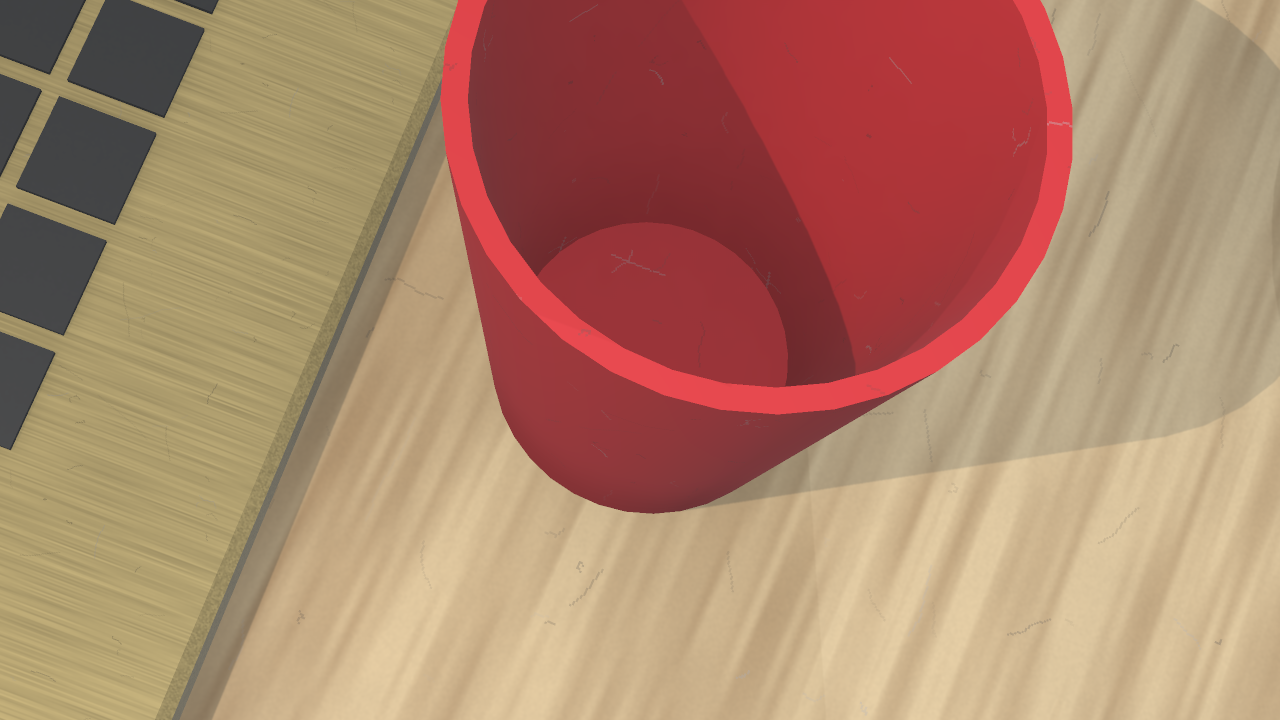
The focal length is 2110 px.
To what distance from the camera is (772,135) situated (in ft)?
1.008

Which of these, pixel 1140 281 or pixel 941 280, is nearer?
pixel 941 280

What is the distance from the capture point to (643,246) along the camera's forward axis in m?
0.342

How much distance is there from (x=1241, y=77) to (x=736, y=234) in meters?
0.098

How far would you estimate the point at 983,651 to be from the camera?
33.4cm

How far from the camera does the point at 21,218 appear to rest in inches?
12.67

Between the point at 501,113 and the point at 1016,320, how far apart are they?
118 mm

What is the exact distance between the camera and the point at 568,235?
0.336m

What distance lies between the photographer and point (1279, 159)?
1.192 ft

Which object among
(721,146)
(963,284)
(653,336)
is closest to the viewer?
(963,284)

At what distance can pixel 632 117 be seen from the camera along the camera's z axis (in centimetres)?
30.7

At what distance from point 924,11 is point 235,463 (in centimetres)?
12.5

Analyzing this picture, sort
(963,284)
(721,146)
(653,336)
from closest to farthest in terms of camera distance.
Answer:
(963,284), (721,146), (653,336)

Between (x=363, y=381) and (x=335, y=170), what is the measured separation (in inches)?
1.32

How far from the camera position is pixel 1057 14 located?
366 mm

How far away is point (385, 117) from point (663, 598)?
0.088 m

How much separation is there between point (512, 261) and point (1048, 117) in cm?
6.4

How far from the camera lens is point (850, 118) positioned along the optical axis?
291mm

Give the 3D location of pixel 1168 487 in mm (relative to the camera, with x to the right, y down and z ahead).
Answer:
(86, 21, 345)

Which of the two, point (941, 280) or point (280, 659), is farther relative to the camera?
point (280, 659)

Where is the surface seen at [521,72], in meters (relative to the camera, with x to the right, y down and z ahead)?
(-0.015, -0.036, 0.267)

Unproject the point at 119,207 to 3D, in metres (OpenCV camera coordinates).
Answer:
(-0.080, -0.023, 0.324)

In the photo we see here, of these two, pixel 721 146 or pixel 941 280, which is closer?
pixel 941 280
